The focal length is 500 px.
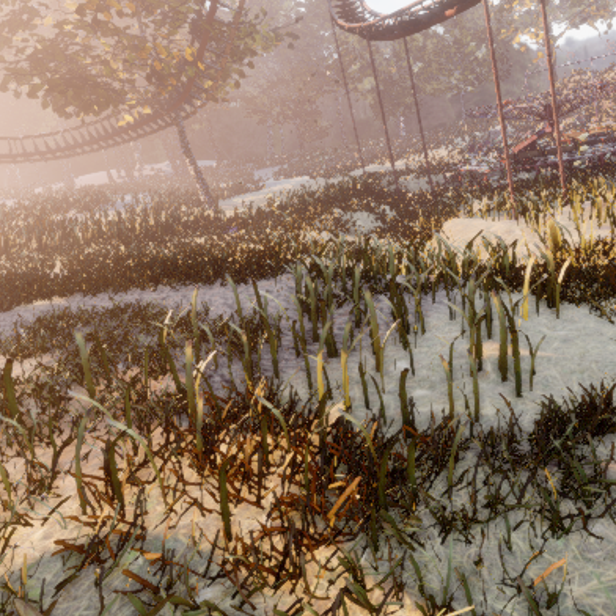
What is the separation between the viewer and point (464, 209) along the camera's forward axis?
75.1 ft

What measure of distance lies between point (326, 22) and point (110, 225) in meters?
67.3

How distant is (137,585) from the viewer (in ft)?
12.6

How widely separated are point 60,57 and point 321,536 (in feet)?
101

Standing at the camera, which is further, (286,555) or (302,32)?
(302,32)

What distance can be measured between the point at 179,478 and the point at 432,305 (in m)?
5.59

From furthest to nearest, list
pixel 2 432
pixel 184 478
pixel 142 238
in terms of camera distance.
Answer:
pixel 142 238 → pixel 2 432 → pixel 184 478

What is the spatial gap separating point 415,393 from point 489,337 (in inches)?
73.9

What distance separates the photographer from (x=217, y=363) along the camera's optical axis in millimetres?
7402

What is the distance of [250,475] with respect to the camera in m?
4.53

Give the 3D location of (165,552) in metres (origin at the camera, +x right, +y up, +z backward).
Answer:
(-1.02, -1.77, -4.09)

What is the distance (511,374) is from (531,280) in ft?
11.1

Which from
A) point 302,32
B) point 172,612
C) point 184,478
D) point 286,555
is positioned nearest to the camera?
point 172,612

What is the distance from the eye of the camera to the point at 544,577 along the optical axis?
317 centimetres

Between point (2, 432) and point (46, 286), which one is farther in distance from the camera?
point (46, 286)

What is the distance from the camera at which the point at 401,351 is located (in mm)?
7112

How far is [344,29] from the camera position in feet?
90.3

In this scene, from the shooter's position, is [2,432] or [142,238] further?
[142,238]

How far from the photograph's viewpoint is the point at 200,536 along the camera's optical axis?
3944 mm

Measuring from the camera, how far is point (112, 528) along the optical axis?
4.09 meters

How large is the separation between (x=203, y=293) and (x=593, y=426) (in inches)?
362

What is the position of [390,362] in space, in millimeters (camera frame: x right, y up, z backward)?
(1141, -689, -6804)

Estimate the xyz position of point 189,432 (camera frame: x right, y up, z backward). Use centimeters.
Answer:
(-115, -120, -537)
